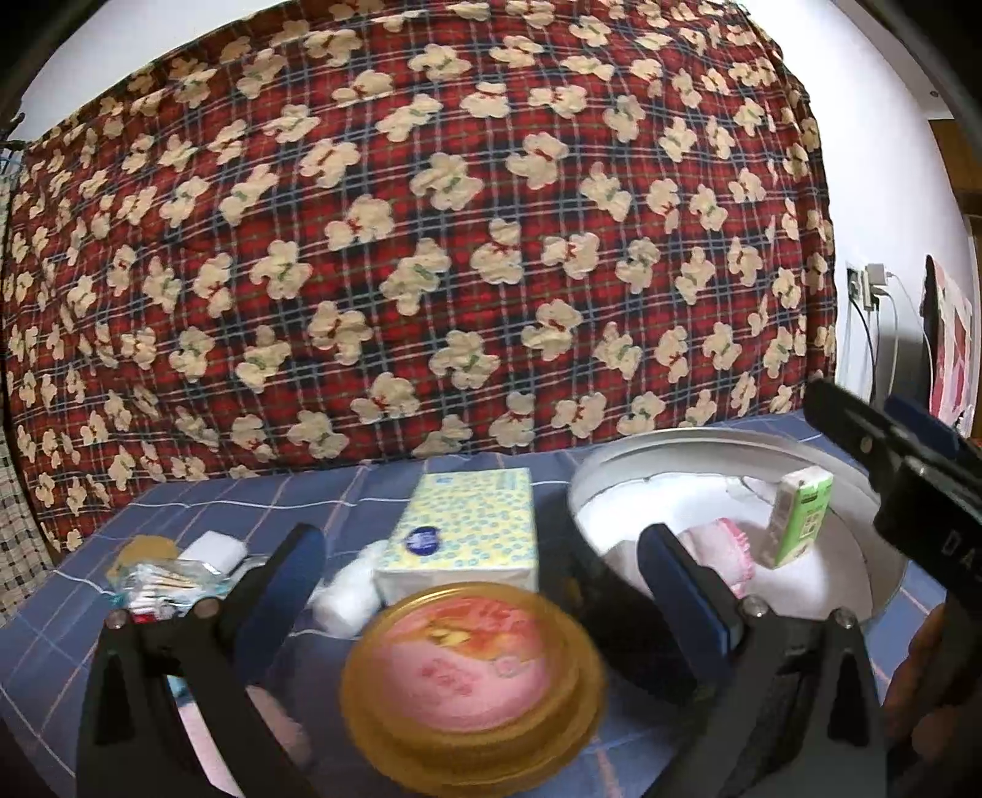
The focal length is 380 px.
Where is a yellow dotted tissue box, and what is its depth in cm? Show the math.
Position in the image: (467, 528)
Edges: (388, 541), (535, 529)
Size in the image = sqrt((535 - 388)^2 + (541 - 529)^2) = 147 px
Physical size: about 9.3 cm
Depth = focal length * physical size / size in the image = 380 * 9.3 / 147 = 24.0 cm
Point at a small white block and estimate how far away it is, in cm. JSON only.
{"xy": [215, 550], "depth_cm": 24.0}
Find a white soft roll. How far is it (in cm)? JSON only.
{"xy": [347, 593], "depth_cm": 20.9}
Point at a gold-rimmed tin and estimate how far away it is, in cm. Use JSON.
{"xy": [473, 670], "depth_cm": 12.8}
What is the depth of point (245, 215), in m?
0.327
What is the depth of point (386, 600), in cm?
21.1
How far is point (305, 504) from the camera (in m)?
0.374
